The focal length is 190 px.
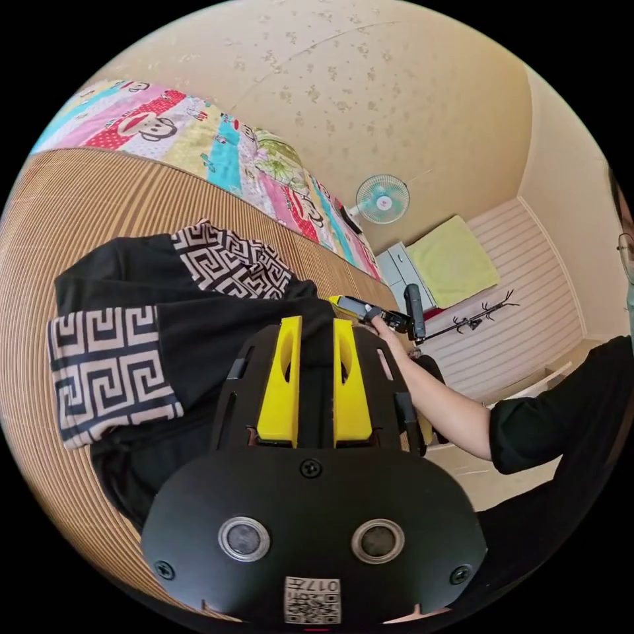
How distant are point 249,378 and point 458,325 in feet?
7.829

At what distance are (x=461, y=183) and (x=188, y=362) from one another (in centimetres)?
236.3

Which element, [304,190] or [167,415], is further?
[304,190]

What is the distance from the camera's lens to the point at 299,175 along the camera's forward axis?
0.649 metres

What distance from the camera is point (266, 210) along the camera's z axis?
405 mm

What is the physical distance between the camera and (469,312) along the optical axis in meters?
1.751

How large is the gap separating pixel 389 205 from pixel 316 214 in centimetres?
65.6

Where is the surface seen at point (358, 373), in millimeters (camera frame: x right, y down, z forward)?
(18, 23, 85)

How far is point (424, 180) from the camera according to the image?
44.91 inches

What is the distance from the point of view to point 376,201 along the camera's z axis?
3.314ft

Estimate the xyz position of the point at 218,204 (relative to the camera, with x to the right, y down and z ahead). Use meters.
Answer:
(-0.192, -0.223, 0.273)

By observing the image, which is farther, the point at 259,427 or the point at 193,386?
the point at 193,386

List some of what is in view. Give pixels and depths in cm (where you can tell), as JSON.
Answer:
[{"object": "striped bamboo mat", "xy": [80, 218]}, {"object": "black long sleeve", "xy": [197, 343]}, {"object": "fan", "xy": [382, 197], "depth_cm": 97.8}, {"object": "cabinet", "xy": [403, 264], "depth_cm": 183.9}]

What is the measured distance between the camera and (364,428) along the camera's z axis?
6.3 cm

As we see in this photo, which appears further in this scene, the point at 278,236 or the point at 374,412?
the point at 278,236

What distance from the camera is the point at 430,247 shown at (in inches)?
66.90

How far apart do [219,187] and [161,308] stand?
1.044ft

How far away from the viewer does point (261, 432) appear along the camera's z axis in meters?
0.061
